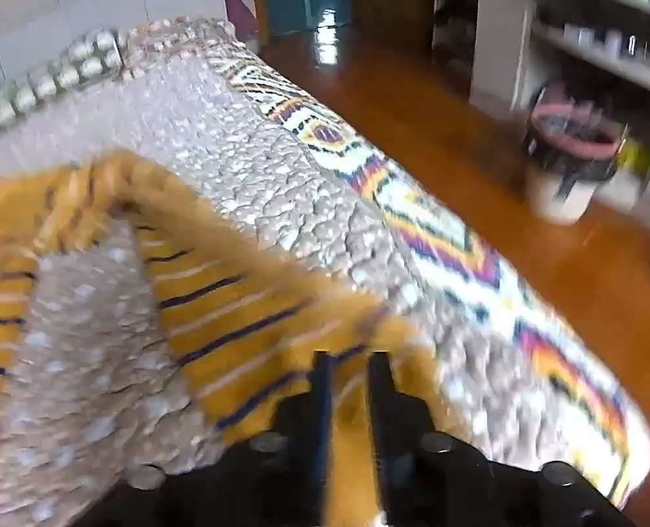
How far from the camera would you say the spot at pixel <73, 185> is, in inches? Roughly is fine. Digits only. 13
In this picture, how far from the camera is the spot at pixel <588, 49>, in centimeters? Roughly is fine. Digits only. 99
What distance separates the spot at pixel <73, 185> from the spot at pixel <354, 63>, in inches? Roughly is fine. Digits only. 73
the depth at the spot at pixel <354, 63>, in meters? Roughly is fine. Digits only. 1.87
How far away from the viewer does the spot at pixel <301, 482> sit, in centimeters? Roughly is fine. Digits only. 7
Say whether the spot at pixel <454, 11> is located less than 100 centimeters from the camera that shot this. no
